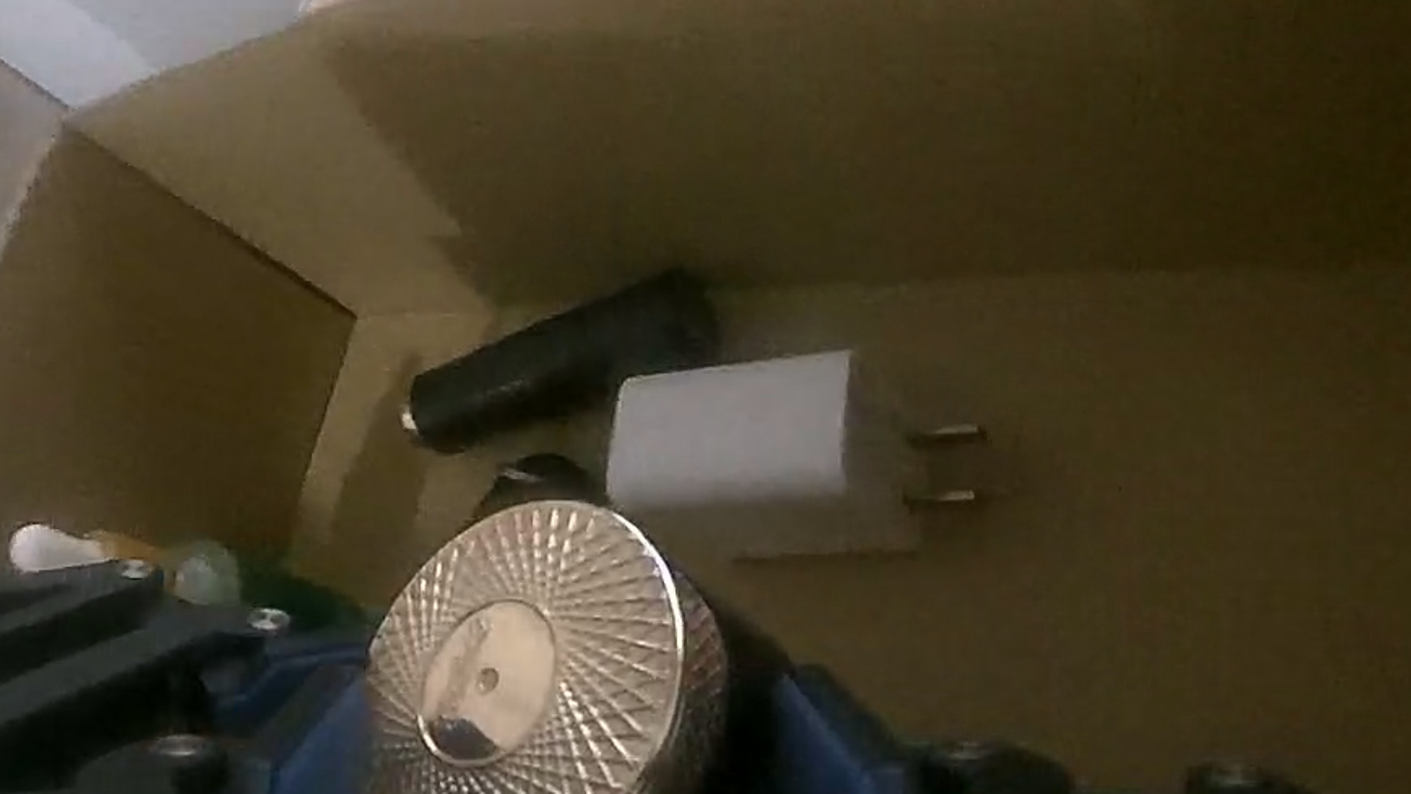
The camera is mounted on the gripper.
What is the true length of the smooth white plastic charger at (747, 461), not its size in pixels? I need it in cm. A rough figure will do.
I'd guess 6 centimetres.
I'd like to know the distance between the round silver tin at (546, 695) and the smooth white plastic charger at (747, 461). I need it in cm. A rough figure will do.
10 centimetres or so.
